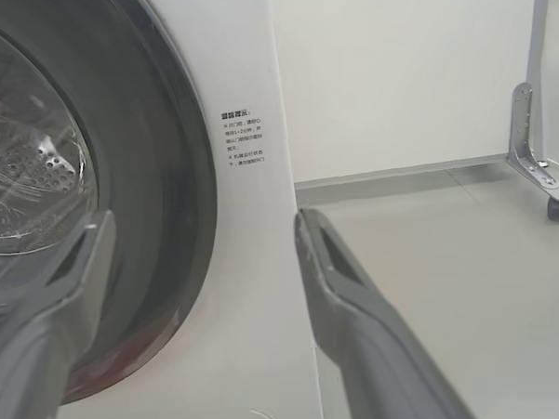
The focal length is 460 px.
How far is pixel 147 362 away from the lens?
45.8 cm

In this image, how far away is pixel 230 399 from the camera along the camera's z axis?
53.2 cm

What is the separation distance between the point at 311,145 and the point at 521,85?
45.0 cm

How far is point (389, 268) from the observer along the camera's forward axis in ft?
2.992

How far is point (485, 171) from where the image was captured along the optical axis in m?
1.203

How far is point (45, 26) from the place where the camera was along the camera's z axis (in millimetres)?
304

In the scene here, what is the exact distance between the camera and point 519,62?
100.0 centimetres

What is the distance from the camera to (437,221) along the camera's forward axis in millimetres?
1035

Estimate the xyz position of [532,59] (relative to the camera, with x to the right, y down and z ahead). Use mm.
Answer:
(512, -305, 1002)

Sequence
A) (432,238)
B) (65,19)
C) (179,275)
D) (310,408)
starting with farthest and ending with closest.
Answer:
(432,238) → (310,408) → (179,275) → (65,19)

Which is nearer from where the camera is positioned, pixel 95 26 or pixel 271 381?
pixel 95 26

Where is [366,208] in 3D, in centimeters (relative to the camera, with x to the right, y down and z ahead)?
(20.3, -0.3, 112.0)

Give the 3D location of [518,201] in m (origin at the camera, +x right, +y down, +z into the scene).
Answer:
(0.513, -0.018, 1.065)

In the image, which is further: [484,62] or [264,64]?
[484,62]

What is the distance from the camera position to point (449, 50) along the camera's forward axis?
0.964 m

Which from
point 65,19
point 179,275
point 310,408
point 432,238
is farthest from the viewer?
point 432,238

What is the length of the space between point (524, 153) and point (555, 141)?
0.243 m

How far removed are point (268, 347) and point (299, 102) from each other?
0.599 meters

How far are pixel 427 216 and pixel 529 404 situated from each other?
19.20 inches

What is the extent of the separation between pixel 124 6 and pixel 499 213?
929 millimetres

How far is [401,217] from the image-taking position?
3.497 ft

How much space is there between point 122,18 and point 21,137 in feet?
0.590

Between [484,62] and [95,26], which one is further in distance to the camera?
[484,62]
